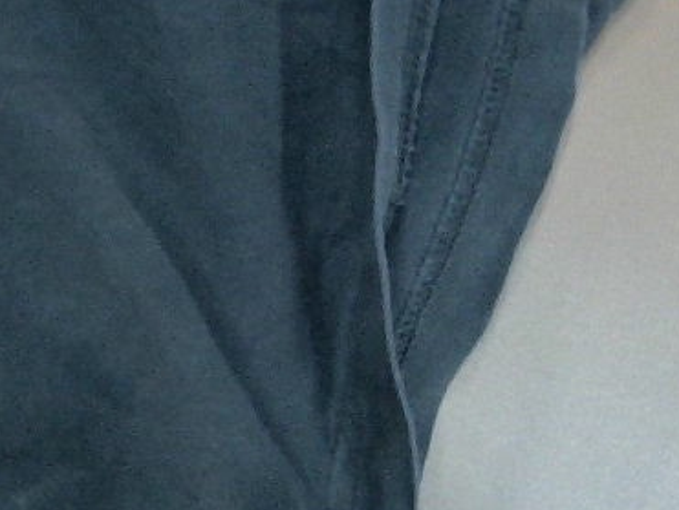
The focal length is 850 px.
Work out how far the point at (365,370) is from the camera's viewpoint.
Somewhere near 17.3 centimeters.

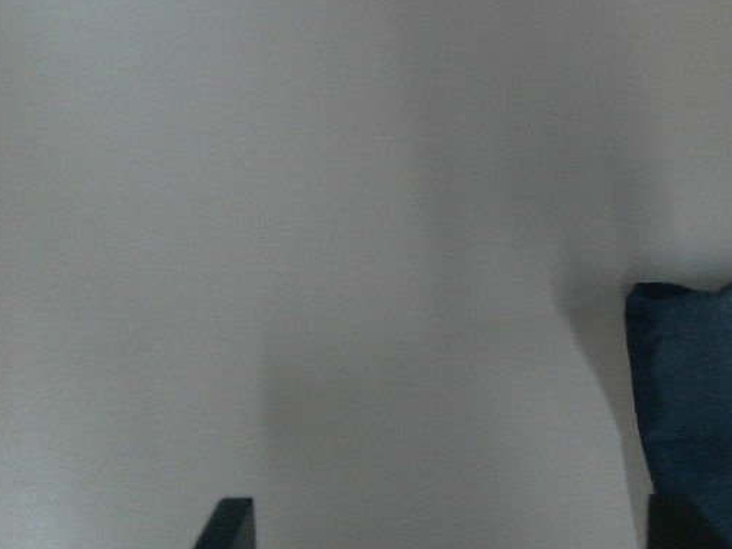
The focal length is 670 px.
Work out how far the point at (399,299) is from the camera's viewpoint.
Somewhere near 27.1 centimeters.

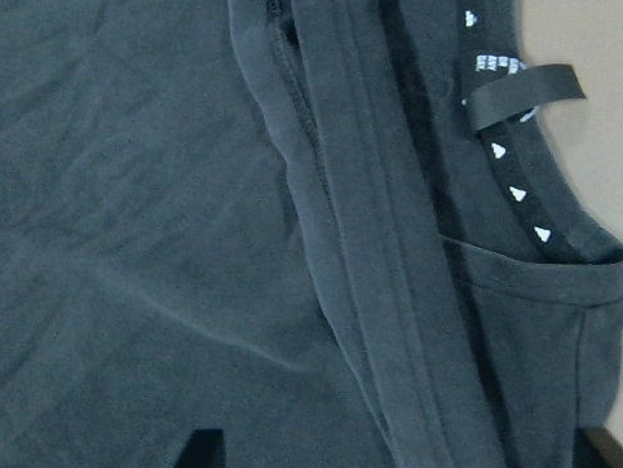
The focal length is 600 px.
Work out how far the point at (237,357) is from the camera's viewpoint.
Somewhere near 25.8 centimeters.

